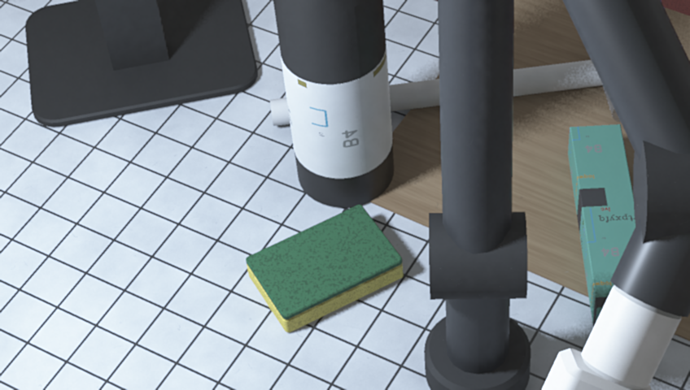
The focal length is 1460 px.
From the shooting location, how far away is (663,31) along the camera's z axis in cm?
81.6

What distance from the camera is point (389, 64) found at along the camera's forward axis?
4.649ft

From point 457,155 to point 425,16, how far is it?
1.620 feet

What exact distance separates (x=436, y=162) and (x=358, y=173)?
0.308ft

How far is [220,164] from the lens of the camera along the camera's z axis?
4.418ft

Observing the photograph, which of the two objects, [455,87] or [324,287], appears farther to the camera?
[324,287]

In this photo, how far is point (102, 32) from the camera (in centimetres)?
146.0

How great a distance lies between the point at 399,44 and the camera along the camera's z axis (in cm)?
143.5

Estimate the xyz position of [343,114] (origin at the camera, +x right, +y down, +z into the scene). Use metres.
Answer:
(-0.001, -0.067, 1.208)

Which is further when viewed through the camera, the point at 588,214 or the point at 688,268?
the point at 588,214

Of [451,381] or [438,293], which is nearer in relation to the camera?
[438,293]

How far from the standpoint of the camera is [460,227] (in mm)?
1023

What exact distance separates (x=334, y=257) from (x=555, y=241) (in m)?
0.192

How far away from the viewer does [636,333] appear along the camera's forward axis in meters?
0.831

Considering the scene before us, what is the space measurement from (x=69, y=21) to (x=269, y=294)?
1.397 feet

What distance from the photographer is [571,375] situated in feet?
2.741

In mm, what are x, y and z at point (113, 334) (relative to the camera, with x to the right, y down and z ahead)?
(-195, 117, 1229)
